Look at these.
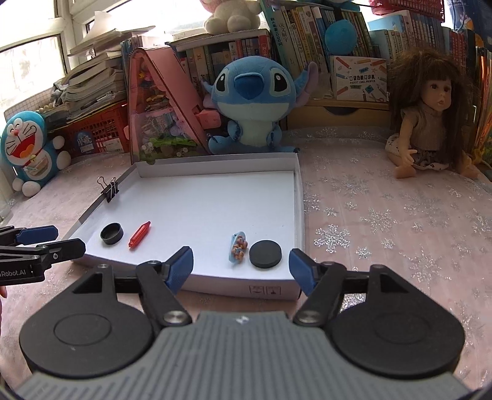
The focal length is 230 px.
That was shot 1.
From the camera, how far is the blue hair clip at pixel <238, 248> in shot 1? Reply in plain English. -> About 0.232 m from the camera.
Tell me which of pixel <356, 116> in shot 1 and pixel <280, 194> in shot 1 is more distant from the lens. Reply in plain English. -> Pixel <356, 116> in shot 1, I'd say.
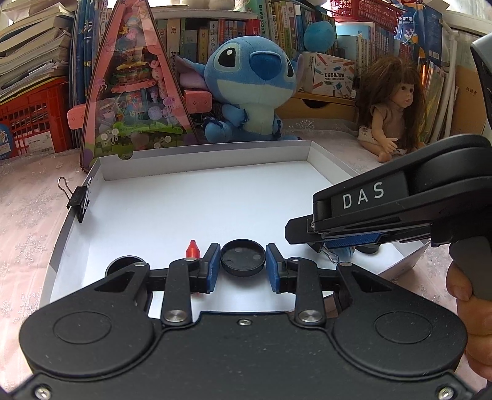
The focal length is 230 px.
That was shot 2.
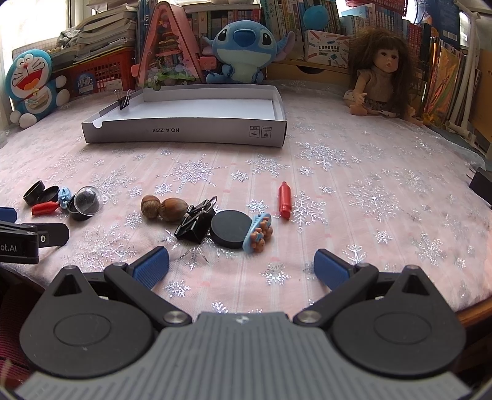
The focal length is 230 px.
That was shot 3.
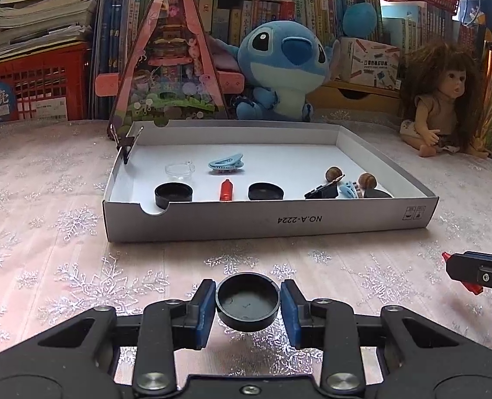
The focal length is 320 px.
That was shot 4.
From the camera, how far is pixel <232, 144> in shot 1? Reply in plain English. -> Close to 0.393 m.
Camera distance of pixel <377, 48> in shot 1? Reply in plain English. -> It's 0.369 m away.
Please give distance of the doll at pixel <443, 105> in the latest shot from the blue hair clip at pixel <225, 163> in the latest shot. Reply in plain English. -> 0.479 m
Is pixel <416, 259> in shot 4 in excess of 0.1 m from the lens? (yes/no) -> Yes
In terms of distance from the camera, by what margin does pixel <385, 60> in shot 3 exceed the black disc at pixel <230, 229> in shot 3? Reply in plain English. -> The gap is 0.218 m.
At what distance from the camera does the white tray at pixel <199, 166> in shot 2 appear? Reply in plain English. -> 0.293 m or so.
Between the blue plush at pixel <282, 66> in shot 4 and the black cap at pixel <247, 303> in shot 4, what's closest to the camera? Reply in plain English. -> The black cap, it seems.
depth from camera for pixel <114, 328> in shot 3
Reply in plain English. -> It's about 0.046 m away.
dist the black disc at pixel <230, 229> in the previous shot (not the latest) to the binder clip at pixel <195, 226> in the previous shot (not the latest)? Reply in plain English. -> 0.026 m or so.
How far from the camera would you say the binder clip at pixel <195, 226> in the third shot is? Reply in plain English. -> It's 0.160 m away.
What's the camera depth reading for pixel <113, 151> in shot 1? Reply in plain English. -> Somewhere near 0.552 m.
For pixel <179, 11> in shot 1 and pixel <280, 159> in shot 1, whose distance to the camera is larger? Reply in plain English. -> Pixel <179, 11> in shot 1 sits farther back.
